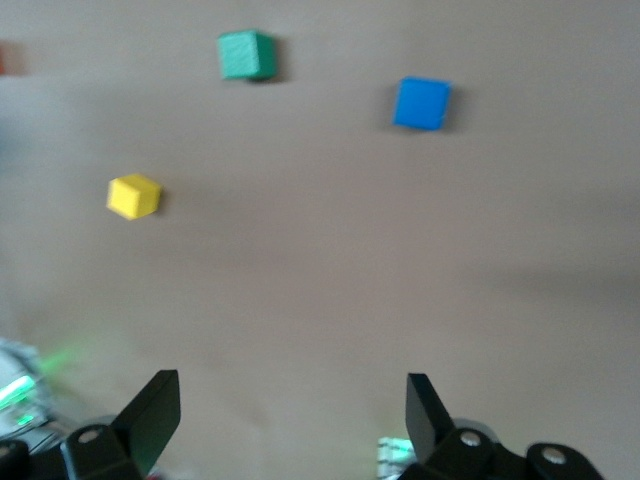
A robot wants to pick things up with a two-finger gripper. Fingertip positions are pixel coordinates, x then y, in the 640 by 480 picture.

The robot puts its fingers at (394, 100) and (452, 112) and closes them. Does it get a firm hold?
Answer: Yes

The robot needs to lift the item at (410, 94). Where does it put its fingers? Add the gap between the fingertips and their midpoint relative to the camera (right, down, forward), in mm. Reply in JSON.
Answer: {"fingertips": [[391, 98], [456, 108]], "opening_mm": 73, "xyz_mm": [114, -156, 435]}

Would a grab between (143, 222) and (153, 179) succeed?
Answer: Yes

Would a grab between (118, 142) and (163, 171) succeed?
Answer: No

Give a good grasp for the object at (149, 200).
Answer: [[137, 171], [140, 219]]

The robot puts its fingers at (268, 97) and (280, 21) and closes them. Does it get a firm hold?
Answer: No

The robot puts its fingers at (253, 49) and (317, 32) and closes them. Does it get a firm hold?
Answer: No

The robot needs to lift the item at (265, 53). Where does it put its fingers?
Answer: [[235, 88], [263, 19]]

